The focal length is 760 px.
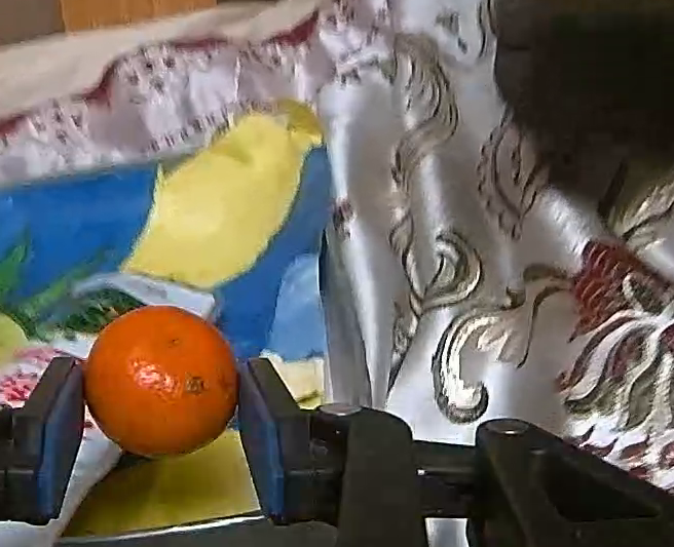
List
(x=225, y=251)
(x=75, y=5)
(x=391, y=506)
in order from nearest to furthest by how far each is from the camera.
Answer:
(x=391, y=506) < (x=225, y=251) < (x=75, y=5)

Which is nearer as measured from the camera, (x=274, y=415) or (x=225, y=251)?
(x=274, y=415)

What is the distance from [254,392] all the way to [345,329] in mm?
119

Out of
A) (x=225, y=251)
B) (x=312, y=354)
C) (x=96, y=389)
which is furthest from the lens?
(x=225, y=251)

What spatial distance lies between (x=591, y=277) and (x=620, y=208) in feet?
0.113

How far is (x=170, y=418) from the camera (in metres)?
0.139

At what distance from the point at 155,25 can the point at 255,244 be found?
232mm

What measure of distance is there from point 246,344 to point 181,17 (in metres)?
0.304

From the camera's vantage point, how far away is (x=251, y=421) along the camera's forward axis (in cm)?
12.8

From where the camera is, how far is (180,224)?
0.363 meters

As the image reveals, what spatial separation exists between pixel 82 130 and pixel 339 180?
7.83 inches

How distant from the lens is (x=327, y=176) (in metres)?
0.312

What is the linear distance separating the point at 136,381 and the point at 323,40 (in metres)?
0.359

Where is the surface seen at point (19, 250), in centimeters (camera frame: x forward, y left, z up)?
(36.7, 16.0, 1.0)

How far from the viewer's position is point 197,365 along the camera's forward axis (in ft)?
0.469

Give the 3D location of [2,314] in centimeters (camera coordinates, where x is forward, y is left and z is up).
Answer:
(32.6, 15.0, -2.1)

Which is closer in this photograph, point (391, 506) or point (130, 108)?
point (391, 506)

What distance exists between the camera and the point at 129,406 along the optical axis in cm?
13.8

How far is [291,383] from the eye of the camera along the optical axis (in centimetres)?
24.3

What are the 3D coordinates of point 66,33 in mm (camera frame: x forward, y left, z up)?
(532, 200, 181)

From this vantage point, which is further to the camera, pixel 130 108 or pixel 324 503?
pixel 130 108

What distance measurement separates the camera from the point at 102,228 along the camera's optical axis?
370 millimetres

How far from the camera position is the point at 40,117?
44.3 centimetres
